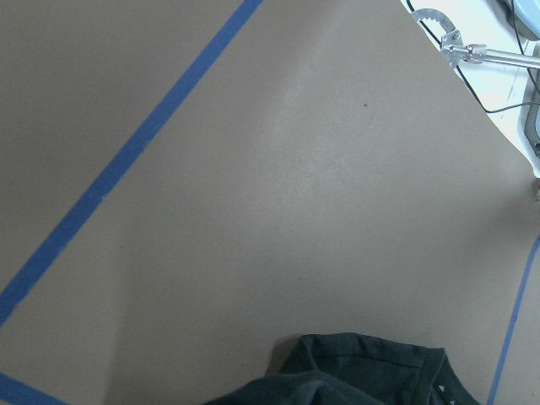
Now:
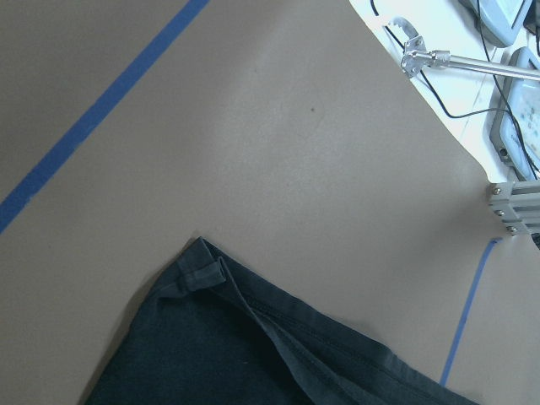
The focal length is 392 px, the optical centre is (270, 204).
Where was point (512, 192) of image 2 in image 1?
out of view
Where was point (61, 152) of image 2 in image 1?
[131, 151]
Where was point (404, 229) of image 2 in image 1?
[455, 226]
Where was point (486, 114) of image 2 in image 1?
[520, 108]
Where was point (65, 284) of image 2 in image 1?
[138, 285]
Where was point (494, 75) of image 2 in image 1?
[529, 68]
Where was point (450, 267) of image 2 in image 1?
[500, 264]
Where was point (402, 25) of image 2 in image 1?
[439, 20]
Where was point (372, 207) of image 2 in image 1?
[424, 204]
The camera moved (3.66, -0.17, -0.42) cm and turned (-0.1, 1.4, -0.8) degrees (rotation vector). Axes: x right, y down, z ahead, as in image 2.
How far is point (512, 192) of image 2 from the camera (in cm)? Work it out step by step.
In image 1: out of view, so can't triangulate
Estimated depth ≈ 44.6 cm
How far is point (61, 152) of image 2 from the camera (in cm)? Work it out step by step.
In image 1: (131, 151)
Lens distortion: small
Without the rotation = (131, 151) rotated by (0.1, -1.4, 0.8) degrees = (121, 148)
Shift in x = 121 - 61 = 60 px
Pixels from centre = 121 - 270 = -149 px
Depth = (focal length · move right - pixels from centre · move ahead) / shift = (392 · 3.66 - (-149) · (-0.42)) / 60 = (1434.72 - 62.58) / 60 = 1372.14 / 60 = 22.9 cm
